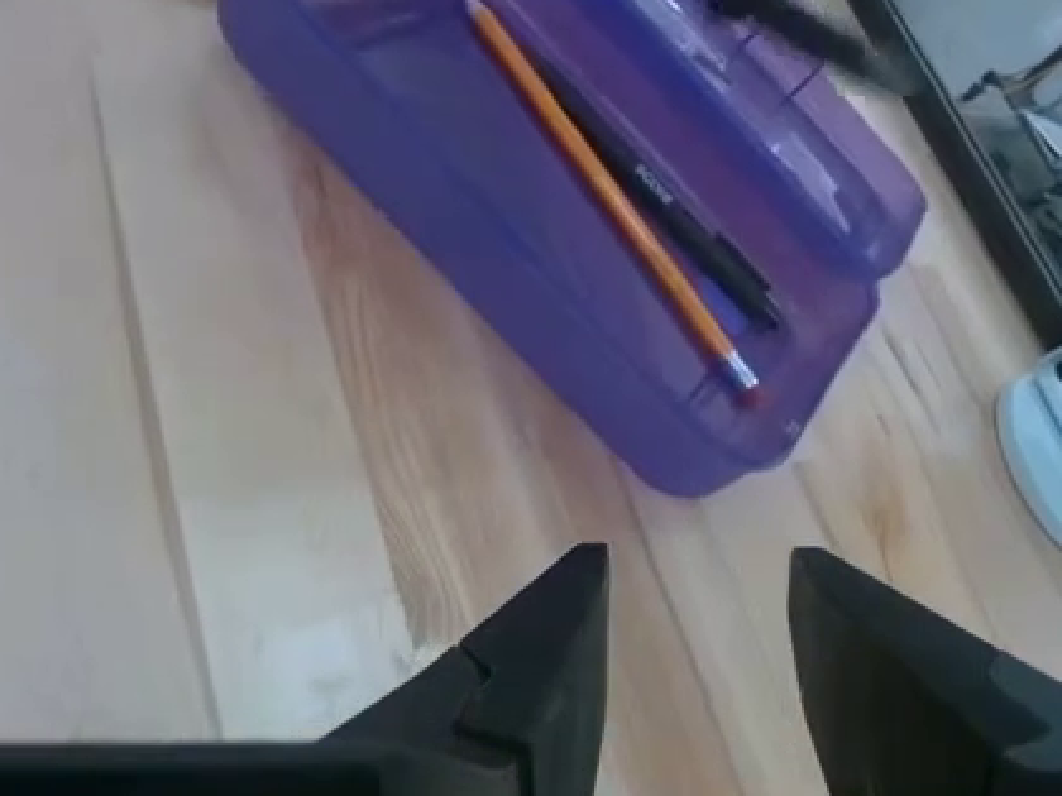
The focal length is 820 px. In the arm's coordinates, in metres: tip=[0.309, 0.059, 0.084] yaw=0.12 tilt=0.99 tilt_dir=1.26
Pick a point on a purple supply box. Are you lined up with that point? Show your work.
Purple supply box: at (489, 236)
Where the gripper would land if it went straight down: (418, 705)
Offset right in the image ≈ -0.006 m (measured parallel to the ground, though from here the point appears right of the landing spot)
Offset up in the image ≈ 0.117 m
Image right, in the arm's axes = (cos(yaw), sin(yaw)) = (cos(0.12), sin(0.12)) = (0.993, 0.120)
Image up, in the arm's axes = (-sin(yaw), cos(yaw)) = (-0.120, 0.993)
Move = offset right × image right + offset up × image up = -0.006 × (0.993, 0.120) + 0.117 × (-0.120, 0.993) = (-0.020, 0.115) m
New position = tip + move = (0.309, 0.059) + (-0.020, 0.115) = (0.289, 0.174) m
Length of the move = √((-0.020)² + 0.115²) = 0.117 m
Lined up (within 0.02 m)? 0.117 ≥ 0.02, so no
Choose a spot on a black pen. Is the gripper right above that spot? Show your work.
Black pen: at (714, 253)
Where the gripper would land if it went straight down: (418, 705)
Offset right in the image ≈ 0.095 m
Offset up in the image ≈ 0.177 m
Image right, in the arm's axes = (cos(yaw), sin(yaw)) = (cos(0.12), sin(0.12)) = (0.993, 0.120)
Image up, in the arm's axes = (-sin(yaw), cos(yaw)) = (-0.120, 0.993)
Move = offset right × image right + offset up × image up = 0.095 × (0.993, 0.120) + 0.177 × (-0.120, 0.993) = (0.073, 0.187) m
New position = tip + move = (0.309, 0.059) + (0.073, 0.187) = (0.382, 0.246) m
Length of the move = √(0.073² + 0.187²) = 0.201 m
Lined up (within 0.02 m)? 0.201 ≥ 0.02, so no
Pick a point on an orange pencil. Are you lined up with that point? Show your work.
Orange pencil: at (506, 51)
Where the gripper would land if it went straight down: (418, 705)
Offset right in the image ≈ 0.003 m
Offset up in the image ≈ 0.235 m
Image right, in the arm's axes = (cos(yaw), sin(yaw)) = (cos(0.12), sin(0.12)) = (0.993, 0.120)
Image up, in the arm's axes = (-sin(yaw), cos(yaw)) = (-0.120, 0.993)
Move = offset right × image right + offset up × image up = 0.003 × (0.993, 0.120) + 0.235 × (-0.120, 0.993) = (-0.025, 0.234) m
New position = tip + move = (0.309, 0.059) + (-0.025, 0.234) = (0.284, 0.293) m
Length of the move = √((-0.025)² + 0.234²) = 0.235 m
Lined up (within 0.02 m)? 0.235 ≥ 0.02, so no
